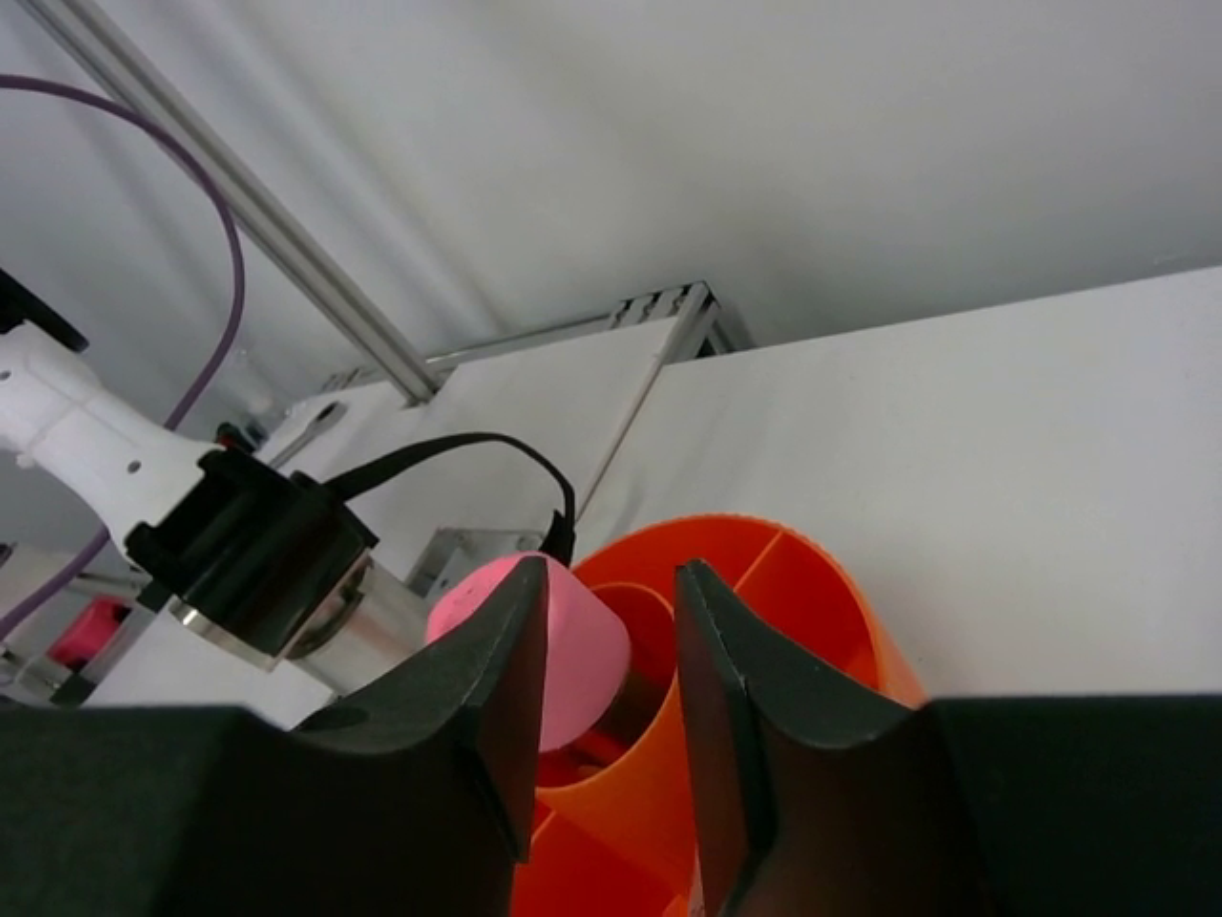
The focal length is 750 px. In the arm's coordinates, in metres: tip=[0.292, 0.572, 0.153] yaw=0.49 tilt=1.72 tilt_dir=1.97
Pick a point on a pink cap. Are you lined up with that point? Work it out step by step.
Pink cap: at (583, 660)
Going straight down, the gripper lands at: (878, 871)
Gap right in the image ≈ -0.026 m
Gap up in the image ≈ 0.009 m
Image right, in the arm's axes = (cos(yaw), sin(yaw)) = (cos(0.49), sin(0.49)) = (0.882, 0.471)
Image up, in the arm's axes = (-sin(yaw), cos(yaw)) = (-0.471, 0.882)
Move = gap right × image right + gap up × image up = -0.026 × (0.882, 0.471) + 0.009 × (-0.471, 0.882) = (-0.027, -0.004) m
New position = tip + move = (0.292, 0.572) + (-0.027, -0.004) = (0.265, 0.568) m
Length of the move = √((-0.027)² + (-0.004)²) = 0.027 m
Lined up (within 0.02 m)? 0.027 ≥ 0.02, so no
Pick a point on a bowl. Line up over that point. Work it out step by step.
Bowl: at (802, 585)
Going straight down, the gripper lands at: (878, 871)
Gap right in the image ≈ 0.016 m, ignoring height (the point only appears left of the landing spot because of the viewpoint)
Gap up in the image ≈ 0.058 m
Image right, in the arm's axes = (cos(yaw), sin(yaw)) = (cos(0.49), sin(0.49)) = (0.882, 0.471)
Image up, in the arm's axes = (-sin(yaw), cos(yaw)) = (-0.471, 0.882)
Move = gap right × image right + gap up × image up = 0.016 × (0.882, 0.471) + 0.058 × (-0.471, 0.882) = (-0.013, 0.059) m
New position = tip + move = (0.292, 0.572) + (-0.013, 0.059) = (0.279, 0.631) m
Length of the move = √((-0.013)² + 0.059²) = 0.060 m
Lined up already (within 0.02 m)? 0.060 ≥ 0.02, so no
